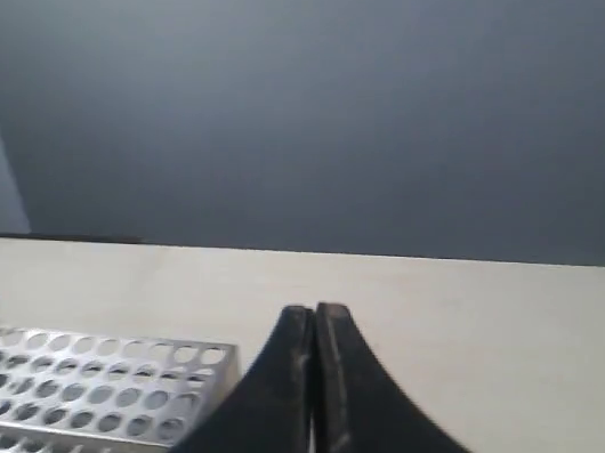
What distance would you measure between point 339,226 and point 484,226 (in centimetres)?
27.4

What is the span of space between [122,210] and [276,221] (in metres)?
0.36

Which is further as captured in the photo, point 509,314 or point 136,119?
point 136,119

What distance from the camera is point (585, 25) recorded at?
2.651ft

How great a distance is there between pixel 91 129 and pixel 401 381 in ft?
2.86

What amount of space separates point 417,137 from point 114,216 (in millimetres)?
700

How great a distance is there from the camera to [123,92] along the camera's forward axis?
110.2cm

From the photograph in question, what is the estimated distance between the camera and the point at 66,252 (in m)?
0.86

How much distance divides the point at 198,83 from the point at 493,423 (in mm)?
777

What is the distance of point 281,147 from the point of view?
1060 mm

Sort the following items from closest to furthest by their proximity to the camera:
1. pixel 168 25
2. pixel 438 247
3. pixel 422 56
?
1. pixel 422 56
2. pixel 168 25
3. pixel 438 247

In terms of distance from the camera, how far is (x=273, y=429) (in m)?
0.07

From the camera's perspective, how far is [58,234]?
4.449 feet

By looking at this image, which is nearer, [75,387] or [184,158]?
[75,387]

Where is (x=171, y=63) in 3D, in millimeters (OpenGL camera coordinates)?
(-242, 303, -1037)

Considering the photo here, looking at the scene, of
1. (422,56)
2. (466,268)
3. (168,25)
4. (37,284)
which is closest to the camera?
(466,268)

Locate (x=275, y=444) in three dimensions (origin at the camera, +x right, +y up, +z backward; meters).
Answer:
(-0.003, -0.026, -0.070)

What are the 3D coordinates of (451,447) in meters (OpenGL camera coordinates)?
(0.018, -0.027, -0.070)

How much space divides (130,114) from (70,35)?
0.586 feet

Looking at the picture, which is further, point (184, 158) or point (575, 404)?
point (184, 158)

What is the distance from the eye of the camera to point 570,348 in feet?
1.96

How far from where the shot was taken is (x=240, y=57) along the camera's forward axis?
992mm

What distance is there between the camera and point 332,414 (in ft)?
0.27
